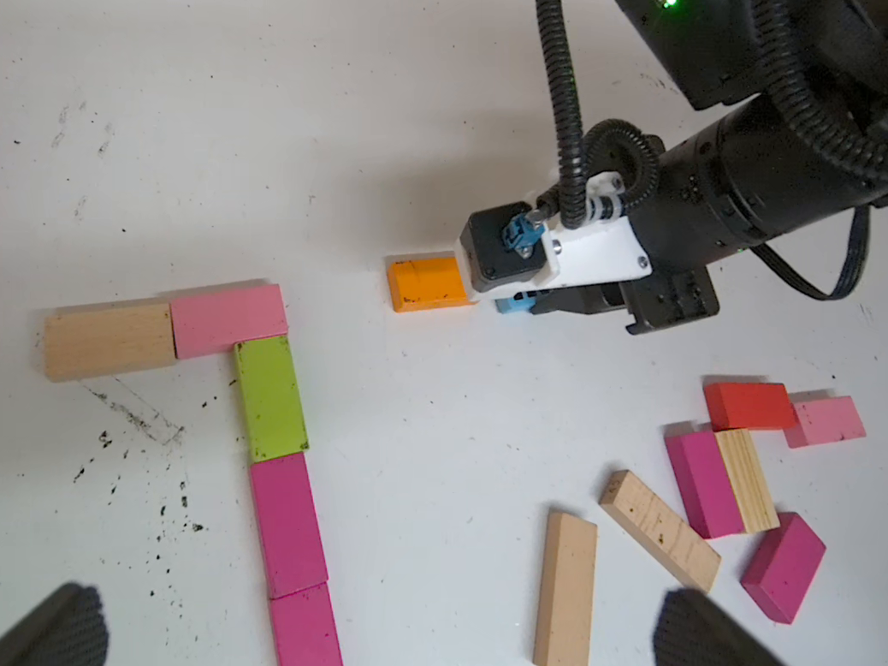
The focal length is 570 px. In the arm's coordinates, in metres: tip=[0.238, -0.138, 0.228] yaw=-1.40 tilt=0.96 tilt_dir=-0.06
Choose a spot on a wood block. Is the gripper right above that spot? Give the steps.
Wood block: at (108, 339)
Spot straight below the gripper: (249, 597)
Error right in the picture ≈ -0.084 m
Error up in the picture ≈ 0.110 m
Picture right, in the arm's axes = (cos(yaw), sin(yaw)) = (cos(-1.40), sin(-1.40)) = (0.170, -0.985)
Picture up, in the arm's axes = (-sin(yaw), cos(yaw)) = (0.985, 0.170)
Move = error right × picture right + error up × picture up = -0.084 × (0.170, -0.985) + 0.110 × (0.985, 0.170) = (0.094, 0.101) m
Goal = tip + move = (0.238, -0.138) + (0.094, 0.101) = (0.332, -0.037) m
Distance to move = √(0.094² + 0.101²) = 0.138 m
Lined up (within 0.02 m)? 0.138 ≥ 0.02, so no
